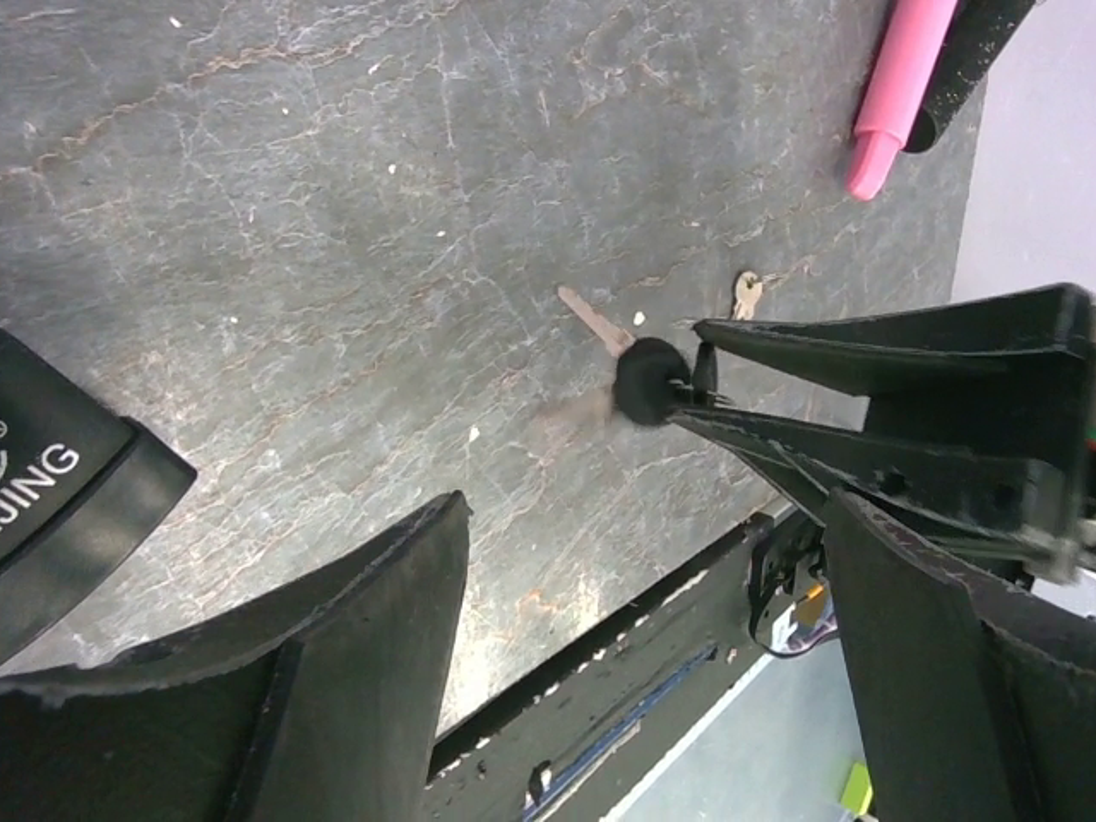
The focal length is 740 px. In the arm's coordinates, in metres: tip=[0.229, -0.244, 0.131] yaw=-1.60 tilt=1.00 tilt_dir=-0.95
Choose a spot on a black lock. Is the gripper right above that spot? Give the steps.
Black lock: pixel (7, 497)
Going straight down, the gripper lands at: (325, 387)
Offset right in the image ≈ -0.081 m
Offset up in the image ≈ 0.003 m
Image right, in the arm's axes = (cos(yaw), sin(yaw)) = (cos(-1.60), sin(-1.60)) = (-0.029, -1.000)
Image up, in the arm's axes = (-sin(yaw), cos(yaw)) = (1.000, -0.029)
Move = offset right · image right + offset up · image up = -0.081 · (-0.029, -1.000) + 0.003 · (1.000, -0.029) = (0.005, 0.081) m
New position = tip + move = (0.229, -0.244) + (0.005, 0.081) = (0.234, -0.163) m
Distance to move = √(0.005² + 0.081²) = 0.081 m
Lined up (within 0.02 m)? 0.081 ≥ 0.02, so no
